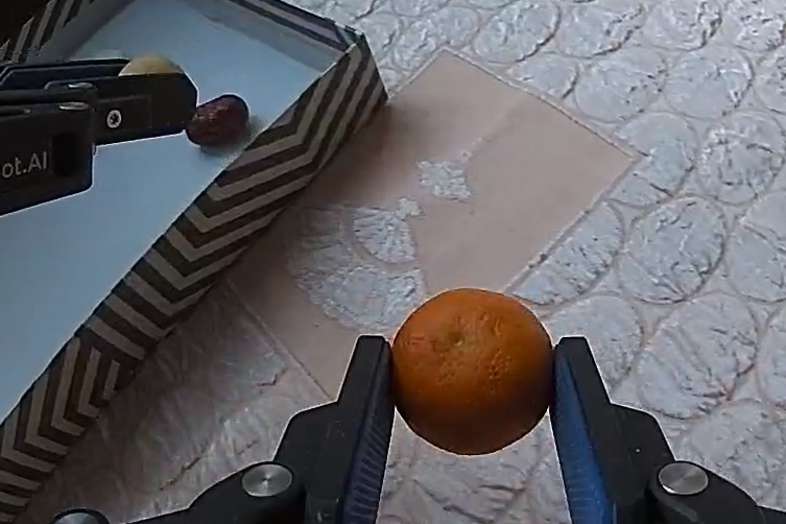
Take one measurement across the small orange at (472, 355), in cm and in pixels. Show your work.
Actual span ≈ 3.1 cm
Edge pixels: (472, 289), (472, 454)
Span in pixels = 454 - 289 = 165 px
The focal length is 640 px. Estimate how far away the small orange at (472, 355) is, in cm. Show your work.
Distance = focal length * actual span / span in pixels = 640 * 3.1 / 165 = 12.0 cm
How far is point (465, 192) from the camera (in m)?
0.228
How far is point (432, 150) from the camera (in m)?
0.242
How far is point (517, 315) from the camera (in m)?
0.118
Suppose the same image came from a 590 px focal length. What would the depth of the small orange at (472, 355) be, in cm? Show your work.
Distance = focal length * actual span / span in pixels = 590 * 3.1 / 165 = 11.1 cm
